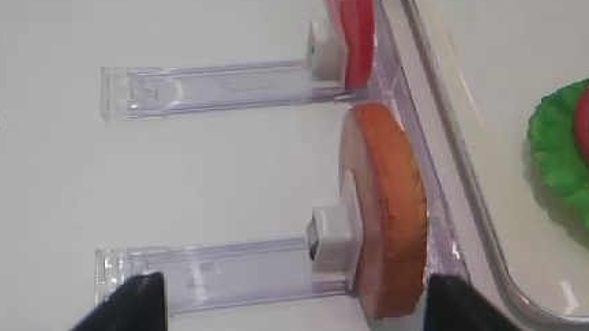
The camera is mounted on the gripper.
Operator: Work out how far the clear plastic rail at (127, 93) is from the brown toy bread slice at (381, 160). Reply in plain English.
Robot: The Euclidean distance from the clear plastic rail at (127, 93) to the brown toy bread slice at (381, 160) measures 20.1 centimetres.
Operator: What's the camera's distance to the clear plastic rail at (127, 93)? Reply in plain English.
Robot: The z-distance from the camera to the clear plastic rail at (127, 93) is 40.8 centimetres.
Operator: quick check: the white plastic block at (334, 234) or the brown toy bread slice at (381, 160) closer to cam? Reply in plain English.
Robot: Looking at the white plastic block at (334, 234) and the brown toy bread slice at (381, 160), what sits nearer the lens is the brown toy bread slice.
